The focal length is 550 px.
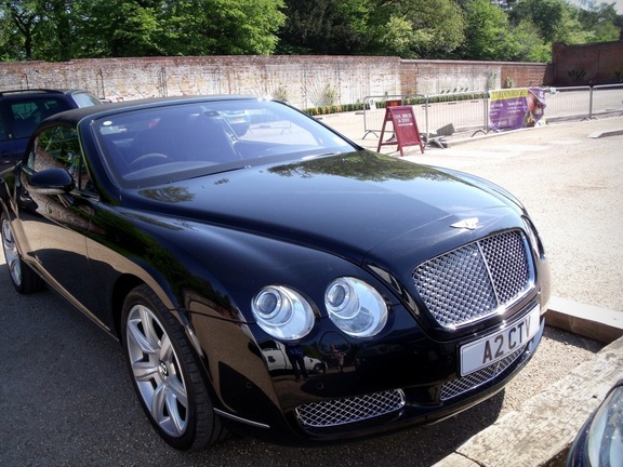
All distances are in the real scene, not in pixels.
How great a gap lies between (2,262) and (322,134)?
433 cm

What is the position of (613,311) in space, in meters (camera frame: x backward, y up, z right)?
(-3.52, -0.49, 1.90)

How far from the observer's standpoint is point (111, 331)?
3012 millimetres

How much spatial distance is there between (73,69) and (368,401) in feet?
86.3

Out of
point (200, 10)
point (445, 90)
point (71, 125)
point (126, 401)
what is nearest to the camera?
point (126, 401)

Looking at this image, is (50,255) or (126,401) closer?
(126,401)

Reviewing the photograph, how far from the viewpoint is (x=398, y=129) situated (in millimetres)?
11993

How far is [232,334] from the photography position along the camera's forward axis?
208 centimetres

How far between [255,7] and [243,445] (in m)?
38.4

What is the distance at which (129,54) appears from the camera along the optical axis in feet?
113

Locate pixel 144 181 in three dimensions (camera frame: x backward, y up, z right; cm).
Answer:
(-311, 30, -95)

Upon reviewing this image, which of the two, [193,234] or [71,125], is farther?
[71,125]

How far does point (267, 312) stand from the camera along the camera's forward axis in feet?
6.76

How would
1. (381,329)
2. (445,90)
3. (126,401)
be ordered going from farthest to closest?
(445,90) > (126,401) > (381,329)

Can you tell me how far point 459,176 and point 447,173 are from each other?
8cm

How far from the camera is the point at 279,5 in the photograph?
41617 millimetres

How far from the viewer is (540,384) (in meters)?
2.99

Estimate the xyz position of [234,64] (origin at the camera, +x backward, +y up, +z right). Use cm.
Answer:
(-3075, 945, -432)

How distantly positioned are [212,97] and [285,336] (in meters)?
2.46

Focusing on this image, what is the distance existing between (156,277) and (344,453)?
3.79ft

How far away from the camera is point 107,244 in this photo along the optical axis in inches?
113

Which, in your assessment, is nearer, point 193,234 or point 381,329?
point 381,329

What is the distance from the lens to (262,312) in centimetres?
206
